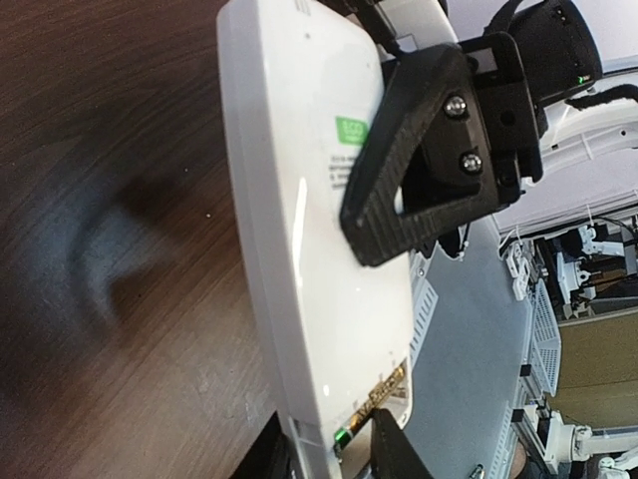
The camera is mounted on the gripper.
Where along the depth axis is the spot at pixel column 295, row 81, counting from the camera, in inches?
2.5
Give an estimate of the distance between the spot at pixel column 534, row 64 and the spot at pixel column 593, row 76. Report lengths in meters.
0.036
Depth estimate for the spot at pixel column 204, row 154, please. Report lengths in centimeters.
26.5
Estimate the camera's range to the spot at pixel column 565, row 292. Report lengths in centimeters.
106.8
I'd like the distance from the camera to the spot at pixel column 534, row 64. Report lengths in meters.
0.141
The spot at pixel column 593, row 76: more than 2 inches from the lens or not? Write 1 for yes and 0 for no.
1
